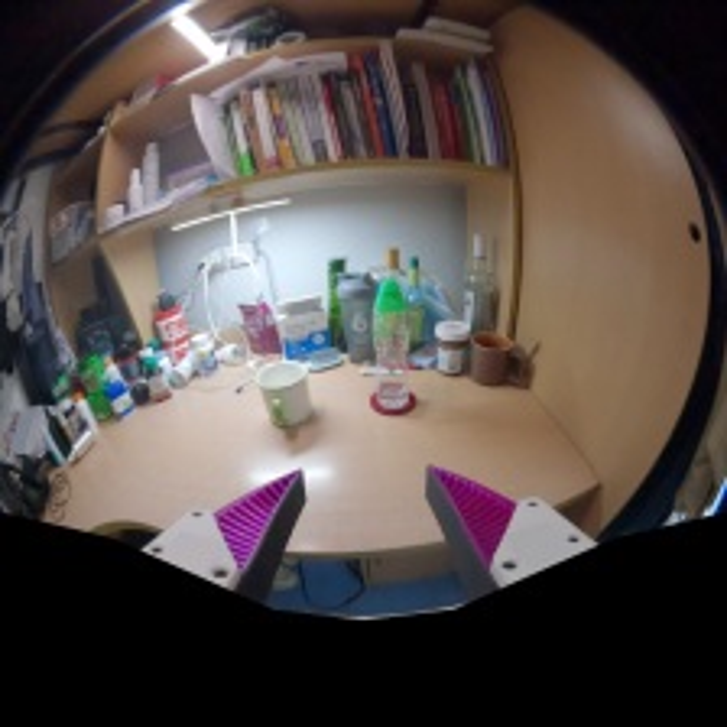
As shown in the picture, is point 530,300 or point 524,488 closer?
point 524,488

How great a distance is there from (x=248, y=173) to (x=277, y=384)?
1.465ft

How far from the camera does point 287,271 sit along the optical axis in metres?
0.867

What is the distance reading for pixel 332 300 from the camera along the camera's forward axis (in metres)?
0.726

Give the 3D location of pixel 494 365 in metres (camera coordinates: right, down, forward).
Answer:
(0.277, 0.006, 0.557)

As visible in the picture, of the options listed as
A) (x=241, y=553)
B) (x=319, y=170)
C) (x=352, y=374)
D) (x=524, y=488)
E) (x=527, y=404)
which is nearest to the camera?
(x=241, y=553)

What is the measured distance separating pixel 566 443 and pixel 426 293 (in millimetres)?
484

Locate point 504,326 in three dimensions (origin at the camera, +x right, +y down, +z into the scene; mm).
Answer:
(337, -86, 619)

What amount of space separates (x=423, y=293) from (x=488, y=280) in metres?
0.169

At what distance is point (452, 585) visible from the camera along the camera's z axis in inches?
29.72

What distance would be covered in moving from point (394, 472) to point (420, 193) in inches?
31.72

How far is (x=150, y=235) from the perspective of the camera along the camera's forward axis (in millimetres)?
637

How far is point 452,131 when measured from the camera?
0.423m

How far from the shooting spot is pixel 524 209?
462 mm

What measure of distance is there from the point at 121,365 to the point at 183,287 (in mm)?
389

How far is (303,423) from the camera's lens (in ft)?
1.690

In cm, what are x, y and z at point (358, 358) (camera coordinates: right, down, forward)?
(-1.3, -0.9, 70.5)

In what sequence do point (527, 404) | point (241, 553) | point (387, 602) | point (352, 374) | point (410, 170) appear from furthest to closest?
point (387, 602)
point (352, 374)
point (527, 404)
point (410, 170)
point (241, 553)

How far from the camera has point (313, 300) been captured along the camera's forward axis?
0.694 metres

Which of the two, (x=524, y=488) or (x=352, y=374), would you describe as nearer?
(x=524, y=488)

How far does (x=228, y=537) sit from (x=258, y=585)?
22mm

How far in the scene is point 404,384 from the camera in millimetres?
520

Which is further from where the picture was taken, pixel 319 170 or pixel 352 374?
pixel 352 374
